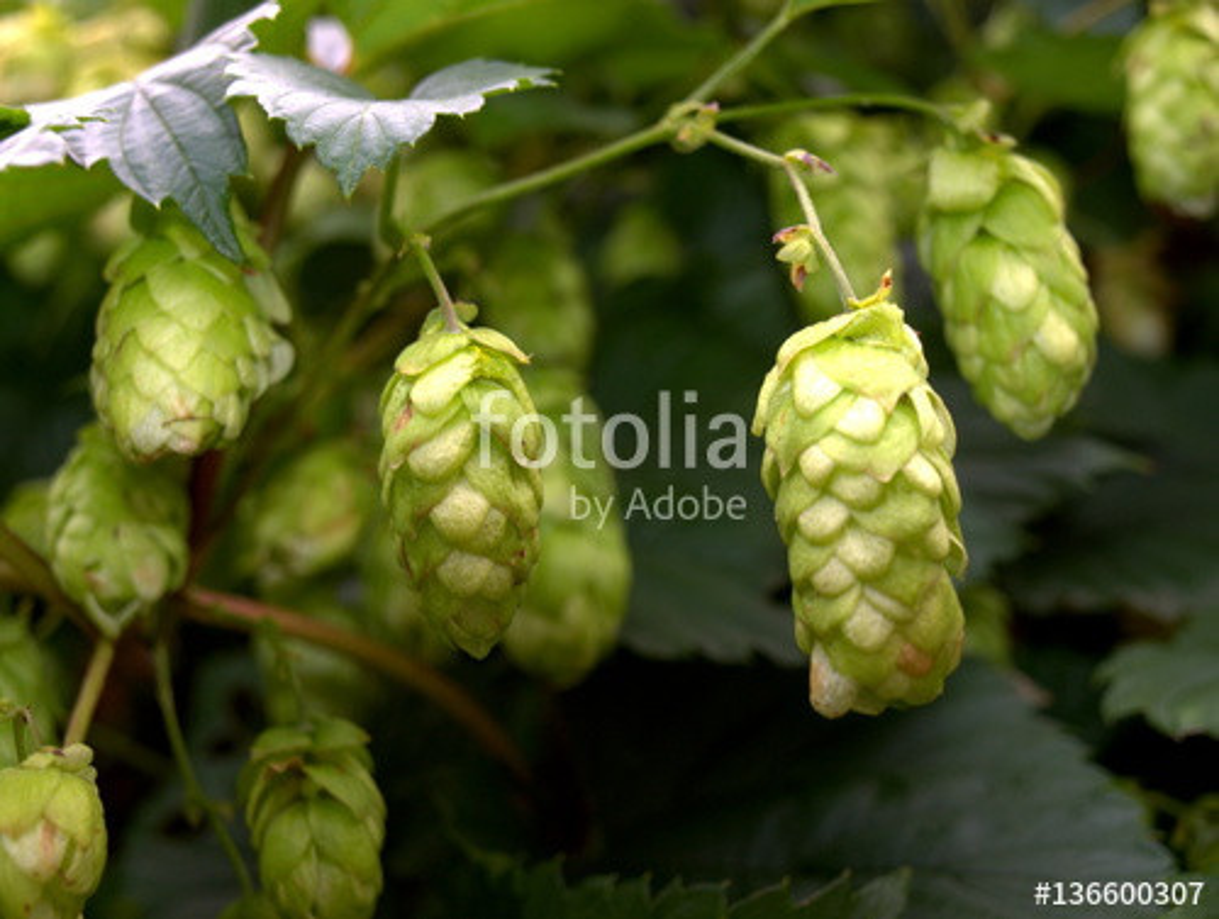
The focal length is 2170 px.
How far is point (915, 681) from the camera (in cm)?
21.7
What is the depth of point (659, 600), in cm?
30.9
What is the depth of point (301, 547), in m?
0.299
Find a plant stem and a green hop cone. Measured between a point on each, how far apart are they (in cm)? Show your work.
Plant stem: at (366, 654), depth ≈ 27.5 cm
Green hop cone: at (866, 510), depth ≈ 21.6 cm
Gap across the image ≈ 6.0 cm
Depth gap = 27.5 − 21.6 = 5.9 cm
Distance = √(gap across the image² + depth gap²) = √(6.0² + 5.9²) = 8.4 cm
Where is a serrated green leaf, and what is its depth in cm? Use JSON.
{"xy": [362, 113], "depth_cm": 23.5}
